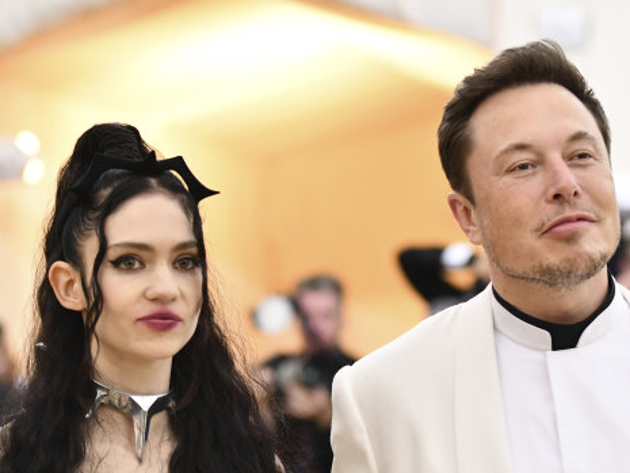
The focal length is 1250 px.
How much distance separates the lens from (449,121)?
2723mm

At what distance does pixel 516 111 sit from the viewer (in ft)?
8.49

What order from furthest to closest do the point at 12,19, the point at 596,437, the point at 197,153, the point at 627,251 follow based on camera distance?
the point at 197,153 > the point at 12,19 > the point at 627,251 > the point at 596,437

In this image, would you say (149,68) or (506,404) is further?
(149,68)

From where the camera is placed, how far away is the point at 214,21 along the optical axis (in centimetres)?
766

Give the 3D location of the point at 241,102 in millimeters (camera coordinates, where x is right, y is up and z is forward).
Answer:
(-527, 966, 9051)

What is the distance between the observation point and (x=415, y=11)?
24.3 ft

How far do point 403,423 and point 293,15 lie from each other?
5.43m

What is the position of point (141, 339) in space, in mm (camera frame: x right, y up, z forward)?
(-347, -206, 2519)

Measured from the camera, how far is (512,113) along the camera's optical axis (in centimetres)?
259

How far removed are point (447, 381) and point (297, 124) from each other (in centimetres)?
703

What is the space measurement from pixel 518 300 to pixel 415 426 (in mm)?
349

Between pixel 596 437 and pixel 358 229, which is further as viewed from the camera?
pixel 358 229

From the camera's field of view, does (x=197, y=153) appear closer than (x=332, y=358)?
No

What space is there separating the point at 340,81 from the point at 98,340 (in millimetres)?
6354

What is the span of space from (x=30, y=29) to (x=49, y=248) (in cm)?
510

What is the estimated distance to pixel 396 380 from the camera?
8.47 feet

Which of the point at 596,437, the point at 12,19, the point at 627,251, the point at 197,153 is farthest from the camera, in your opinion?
the point at 197,153

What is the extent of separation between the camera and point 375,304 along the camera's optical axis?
9600 mm

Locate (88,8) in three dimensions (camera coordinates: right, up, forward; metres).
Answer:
(-1.30, 1.31, 7.27)

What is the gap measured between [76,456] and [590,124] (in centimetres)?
124

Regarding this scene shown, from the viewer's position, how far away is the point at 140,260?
2.55m

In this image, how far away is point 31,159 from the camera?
7605 millimetres
